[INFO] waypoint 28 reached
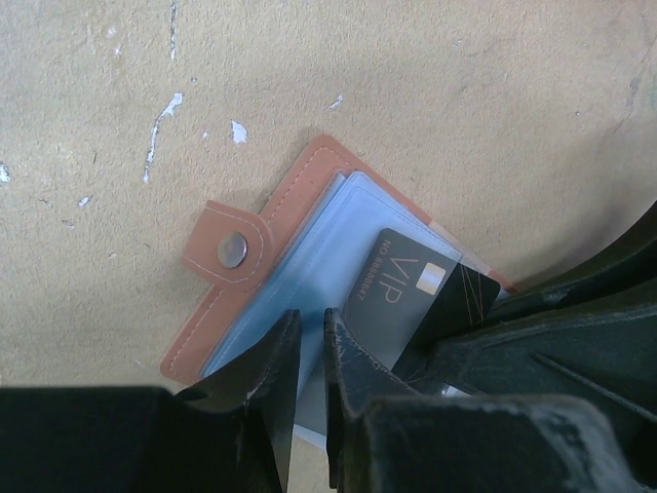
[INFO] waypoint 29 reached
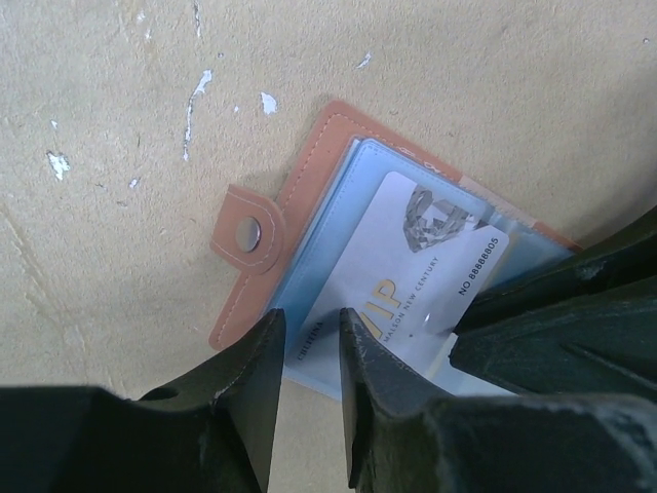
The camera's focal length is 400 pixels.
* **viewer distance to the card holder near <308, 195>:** 0.147 meters
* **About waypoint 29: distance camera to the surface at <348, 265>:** 0.146 meters
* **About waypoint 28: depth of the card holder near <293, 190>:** 0.145 meters
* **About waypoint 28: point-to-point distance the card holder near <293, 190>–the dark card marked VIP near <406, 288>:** 0.057 meters
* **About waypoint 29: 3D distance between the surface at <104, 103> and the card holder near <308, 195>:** 0.072 meters
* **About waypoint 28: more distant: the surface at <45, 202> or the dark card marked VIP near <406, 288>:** the dark card marked VIP near <406, 288>
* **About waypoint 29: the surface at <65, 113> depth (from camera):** 0.125 meters
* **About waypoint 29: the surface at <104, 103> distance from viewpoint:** 0.126 meters
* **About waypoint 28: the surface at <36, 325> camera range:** 0.127 meters
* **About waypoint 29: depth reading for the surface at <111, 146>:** 0.130 meters
